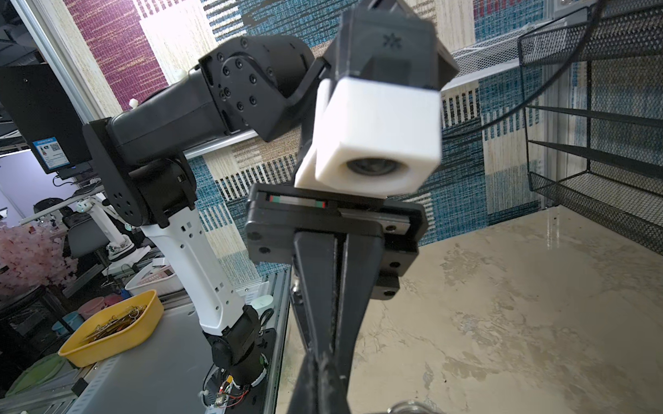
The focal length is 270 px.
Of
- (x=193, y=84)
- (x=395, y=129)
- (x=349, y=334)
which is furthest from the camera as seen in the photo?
(x=193, y=84)

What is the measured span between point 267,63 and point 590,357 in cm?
52.9

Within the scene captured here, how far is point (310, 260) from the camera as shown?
134mm

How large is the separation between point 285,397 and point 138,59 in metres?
0.727

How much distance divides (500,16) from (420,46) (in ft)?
2.294

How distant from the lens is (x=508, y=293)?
0.511 meters

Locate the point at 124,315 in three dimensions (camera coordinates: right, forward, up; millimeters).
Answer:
(-618, 763, -303)

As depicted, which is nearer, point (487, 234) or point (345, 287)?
point (345, 287)

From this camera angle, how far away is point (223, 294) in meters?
0.430

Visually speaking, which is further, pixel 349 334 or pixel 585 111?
pixel 585 111

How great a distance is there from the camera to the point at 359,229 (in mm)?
145

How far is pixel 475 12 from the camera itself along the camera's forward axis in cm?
59.4

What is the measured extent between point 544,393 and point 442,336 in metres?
0.143

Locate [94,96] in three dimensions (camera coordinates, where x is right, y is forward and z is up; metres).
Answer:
(-0.561, 0.616, 0.244)

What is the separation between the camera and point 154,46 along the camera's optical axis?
586mm

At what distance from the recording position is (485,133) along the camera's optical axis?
686mm

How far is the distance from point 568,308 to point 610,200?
10.78 inches

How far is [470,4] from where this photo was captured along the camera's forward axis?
58.8 centimetres

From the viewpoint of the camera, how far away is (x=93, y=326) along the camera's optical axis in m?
0.744

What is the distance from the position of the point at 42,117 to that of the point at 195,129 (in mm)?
725

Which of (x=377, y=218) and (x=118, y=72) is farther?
(x=118, y=72)

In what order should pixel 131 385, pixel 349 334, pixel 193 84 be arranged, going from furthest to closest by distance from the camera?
1. pixel 131 385
2. pixel 193 84
3. pixel 349 334

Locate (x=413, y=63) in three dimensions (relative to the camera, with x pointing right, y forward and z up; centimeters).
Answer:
(2.2, 7.7, 3.7)
